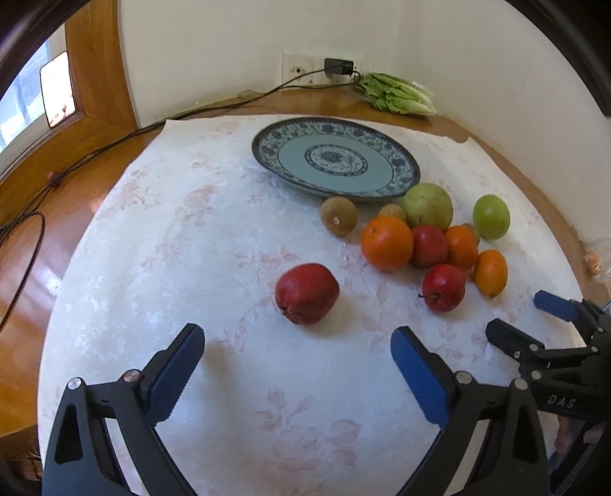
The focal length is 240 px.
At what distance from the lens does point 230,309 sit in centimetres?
13.1

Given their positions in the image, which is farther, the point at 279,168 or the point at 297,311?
the point at 279,168

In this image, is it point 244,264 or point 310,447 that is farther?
point 244,264

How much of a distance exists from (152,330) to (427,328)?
170 millimetres

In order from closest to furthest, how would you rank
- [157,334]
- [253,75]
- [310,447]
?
[310,447] → [157,334] → [253,75]

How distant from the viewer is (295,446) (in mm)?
88

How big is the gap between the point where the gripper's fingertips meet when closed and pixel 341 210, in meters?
0.080

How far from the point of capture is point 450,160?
0.275m

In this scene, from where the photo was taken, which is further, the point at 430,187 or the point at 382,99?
the point at 382,99

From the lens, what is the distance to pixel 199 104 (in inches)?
14.52

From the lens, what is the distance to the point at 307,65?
412 mm

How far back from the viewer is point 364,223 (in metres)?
0.178

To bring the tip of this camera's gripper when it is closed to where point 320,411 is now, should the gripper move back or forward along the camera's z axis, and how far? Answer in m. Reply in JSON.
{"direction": "back", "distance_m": 0.031}

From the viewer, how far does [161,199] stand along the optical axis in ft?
0.608

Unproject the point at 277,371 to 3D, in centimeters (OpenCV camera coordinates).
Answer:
(-0.9, 5.7, 11.2)

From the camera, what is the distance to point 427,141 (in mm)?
308

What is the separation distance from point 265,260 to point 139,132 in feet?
1.245

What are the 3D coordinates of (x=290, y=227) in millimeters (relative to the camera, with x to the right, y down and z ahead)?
(-3, -25, 171)

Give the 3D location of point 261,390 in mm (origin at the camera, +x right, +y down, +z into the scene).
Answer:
(-17, 65, 105)

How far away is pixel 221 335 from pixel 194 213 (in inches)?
4.13

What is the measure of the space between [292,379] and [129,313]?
110 millimetres

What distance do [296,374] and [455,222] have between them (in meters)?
0.204

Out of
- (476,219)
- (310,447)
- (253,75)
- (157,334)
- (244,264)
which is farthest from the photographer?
(253,75)

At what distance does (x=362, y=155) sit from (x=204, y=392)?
26.2cm

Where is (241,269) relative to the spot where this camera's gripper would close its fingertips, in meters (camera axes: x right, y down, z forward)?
(-0.034, -0.030, 0.017)

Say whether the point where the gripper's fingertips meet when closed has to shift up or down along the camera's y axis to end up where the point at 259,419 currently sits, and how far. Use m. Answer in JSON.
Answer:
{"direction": "down", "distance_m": 0.043}

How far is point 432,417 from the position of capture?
2.28 inches
